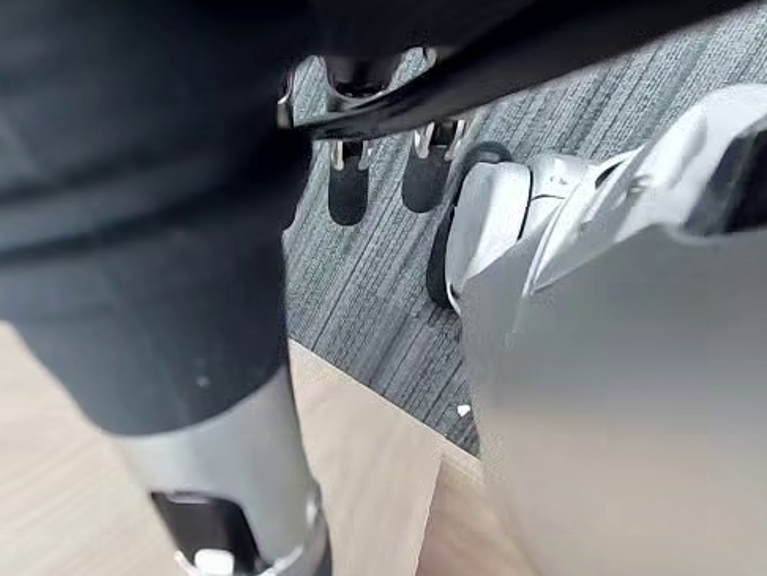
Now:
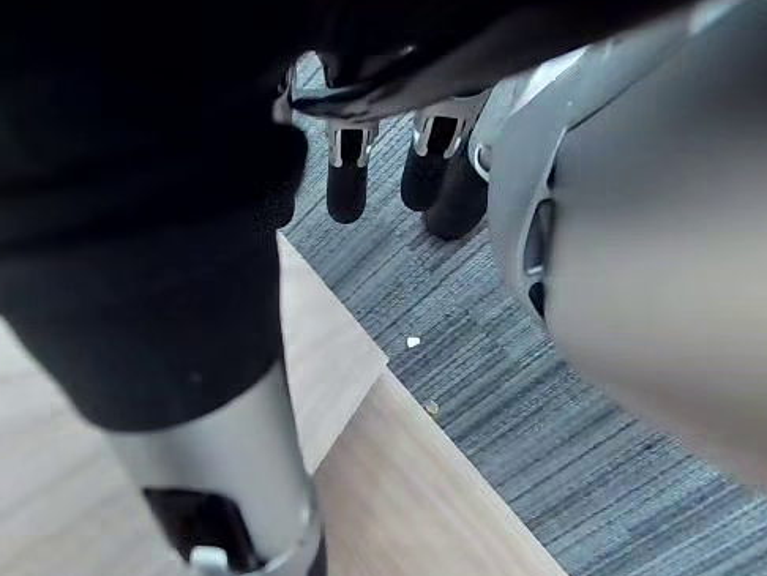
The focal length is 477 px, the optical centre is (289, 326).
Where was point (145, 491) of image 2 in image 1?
on the gripper
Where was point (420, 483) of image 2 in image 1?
[517, 550]
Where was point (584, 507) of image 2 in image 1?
hidden
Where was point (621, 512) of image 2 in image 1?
hidden
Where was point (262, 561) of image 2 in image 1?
on the gripper
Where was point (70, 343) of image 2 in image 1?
on the gripper
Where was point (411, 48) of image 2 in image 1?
on the gripper
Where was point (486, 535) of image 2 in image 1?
out of view
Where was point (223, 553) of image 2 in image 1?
on the gripper
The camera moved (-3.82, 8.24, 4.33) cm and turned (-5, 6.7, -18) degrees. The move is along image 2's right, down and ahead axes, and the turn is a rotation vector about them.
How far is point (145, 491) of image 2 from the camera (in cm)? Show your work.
Same point in image 1: it moves with the camera, so can't triangulate
Estimated depth ≈ 5.5 cm
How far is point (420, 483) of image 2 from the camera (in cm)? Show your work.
Same point in image 1: (517, 550)
Lens distortion: small
With the camera's turn undone = (517, 550) rotated by (5, -6.7, 18) degrees = (379, 540)
Parallax in y = 540 − 483 = 57 px
Pixels from centre = 540 − 326 = 214 px
Depth = (focal length × move down − pixels from centre × move ahead) ÷ parallax = (477 × 8.24 − 214 × 4.33) ÷ 57 = (3930.48 − 926.62) ÷ 57 = 3003.86 ÷ 57 = 52.7 cm
